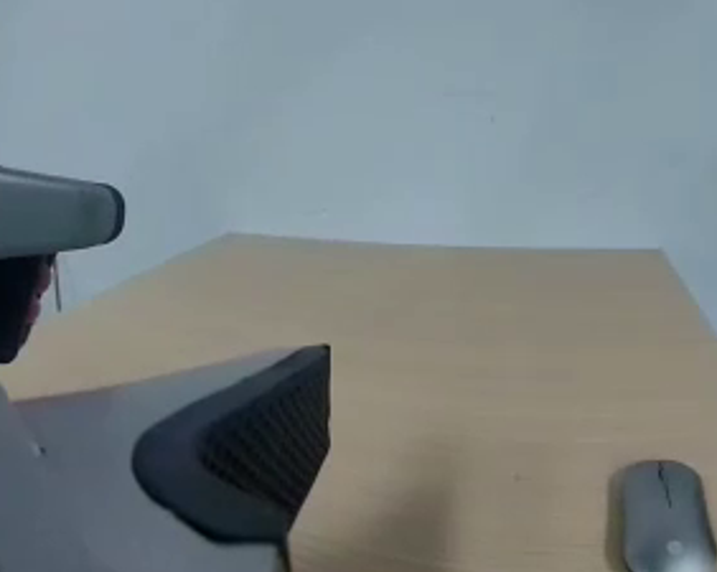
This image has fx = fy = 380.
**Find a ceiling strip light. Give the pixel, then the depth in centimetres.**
no ceiling strip light in view

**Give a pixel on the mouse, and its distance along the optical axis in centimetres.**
(669, 522), 19 cm

